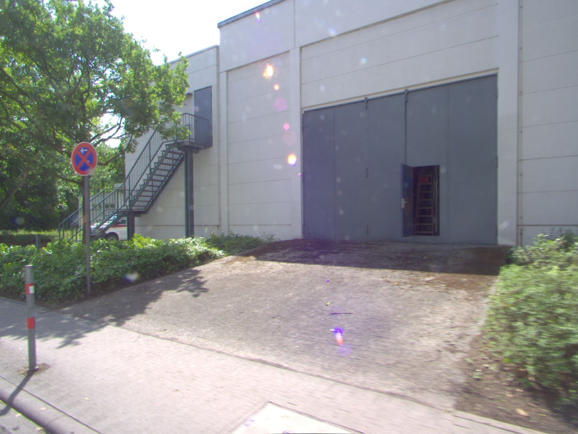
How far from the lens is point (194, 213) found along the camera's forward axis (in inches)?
558

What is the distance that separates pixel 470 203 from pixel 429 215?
2.46 meters

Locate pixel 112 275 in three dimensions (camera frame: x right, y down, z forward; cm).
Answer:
(-343, 110, 713)

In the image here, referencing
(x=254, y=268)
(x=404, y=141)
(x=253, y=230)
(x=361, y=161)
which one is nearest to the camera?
(x=254, y=268)

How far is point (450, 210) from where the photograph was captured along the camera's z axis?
9.22 metres

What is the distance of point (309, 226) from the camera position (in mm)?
11773

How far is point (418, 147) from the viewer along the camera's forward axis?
9.75 m

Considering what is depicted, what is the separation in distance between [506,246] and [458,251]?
1.53 m

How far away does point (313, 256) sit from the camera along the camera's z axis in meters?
8.73

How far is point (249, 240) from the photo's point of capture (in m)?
11.0

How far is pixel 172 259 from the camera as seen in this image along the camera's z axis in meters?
8.35

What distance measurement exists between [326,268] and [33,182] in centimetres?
2112

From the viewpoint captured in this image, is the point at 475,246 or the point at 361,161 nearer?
the point at 475,246

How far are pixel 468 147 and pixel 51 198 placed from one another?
2427 cm

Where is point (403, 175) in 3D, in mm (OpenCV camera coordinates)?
(3028, -1062, 9216)

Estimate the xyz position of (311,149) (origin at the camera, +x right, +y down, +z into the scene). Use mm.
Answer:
(760, -2142, 11767)

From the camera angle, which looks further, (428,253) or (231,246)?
(231,246)

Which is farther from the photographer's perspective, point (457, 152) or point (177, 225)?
point (177, 225)

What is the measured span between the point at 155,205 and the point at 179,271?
8960mm

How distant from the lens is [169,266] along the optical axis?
26.9 feet

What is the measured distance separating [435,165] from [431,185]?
1652 mm

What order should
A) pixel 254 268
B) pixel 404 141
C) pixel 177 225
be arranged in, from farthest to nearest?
1. pixel 177 225
2. pixel 404 141
3. pixel 254 268

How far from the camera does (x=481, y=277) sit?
18.8 feet
